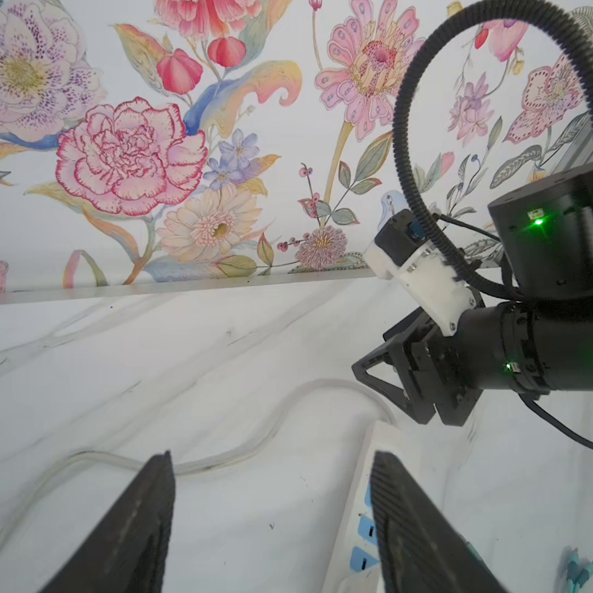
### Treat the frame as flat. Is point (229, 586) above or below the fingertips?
Below.

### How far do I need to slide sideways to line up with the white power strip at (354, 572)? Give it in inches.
2.5 in to the right.

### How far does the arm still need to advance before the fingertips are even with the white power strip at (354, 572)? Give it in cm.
About 9.9 cm.

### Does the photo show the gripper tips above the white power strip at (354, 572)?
Yes.

